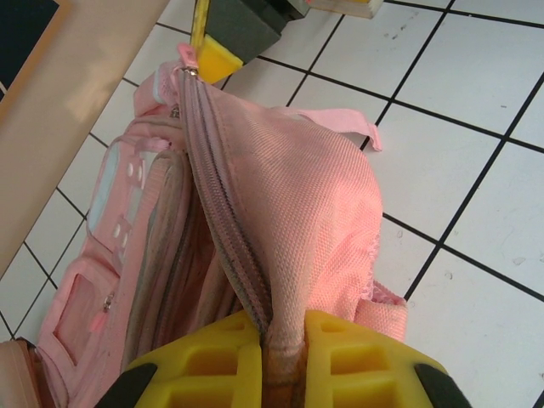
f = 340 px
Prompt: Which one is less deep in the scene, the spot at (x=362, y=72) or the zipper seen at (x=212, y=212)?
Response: The zipper seen at (x=212, y=212).

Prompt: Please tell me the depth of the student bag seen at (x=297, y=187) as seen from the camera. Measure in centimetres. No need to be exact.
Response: 9 centimetres.

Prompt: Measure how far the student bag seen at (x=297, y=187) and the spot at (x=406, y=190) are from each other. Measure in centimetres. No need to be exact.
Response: 23 centimetres.

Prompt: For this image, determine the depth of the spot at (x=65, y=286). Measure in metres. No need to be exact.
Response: 0.37 metres.

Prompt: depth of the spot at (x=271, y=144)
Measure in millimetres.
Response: 105 millimetres.

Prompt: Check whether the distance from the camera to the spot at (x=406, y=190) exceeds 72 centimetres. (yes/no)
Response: No.

